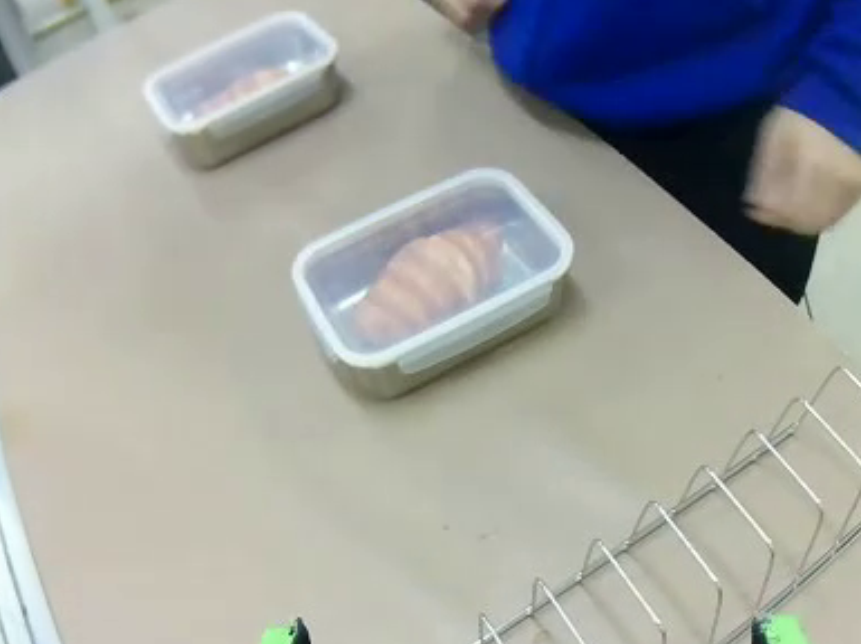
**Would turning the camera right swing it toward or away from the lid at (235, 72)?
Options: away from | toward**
away from

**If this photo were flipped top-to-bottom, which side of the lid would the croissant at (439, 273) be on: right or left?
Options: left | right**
right

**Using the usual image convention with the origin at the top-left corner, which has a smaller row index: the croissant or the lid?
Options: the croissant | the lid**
the lid

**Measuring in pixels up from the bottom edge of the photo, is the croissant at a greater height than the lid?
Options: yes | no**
no

